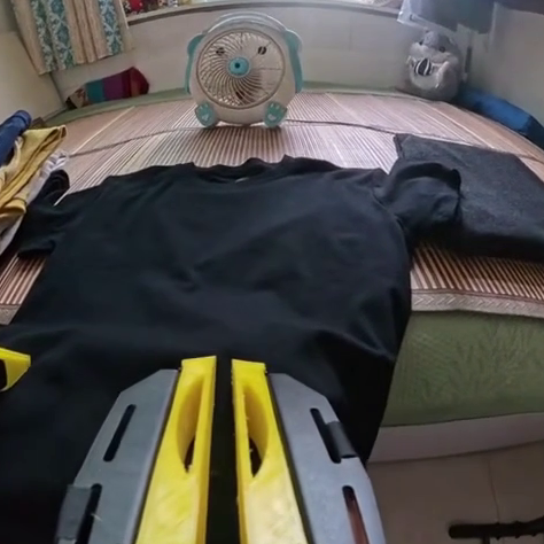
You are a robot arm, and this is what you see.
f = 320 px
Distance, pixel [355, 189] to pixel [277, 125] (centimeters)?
51.8 cm
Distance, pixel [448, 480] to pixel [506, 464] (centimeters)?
22.1 cm
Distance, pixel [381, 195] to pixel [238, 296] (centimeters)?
31.8 cm
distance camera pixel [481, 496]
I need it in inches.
24.3 in
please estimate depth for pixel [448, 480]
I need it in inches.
26.0 in
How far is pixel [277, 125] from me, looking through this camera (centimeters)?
94.9 cm
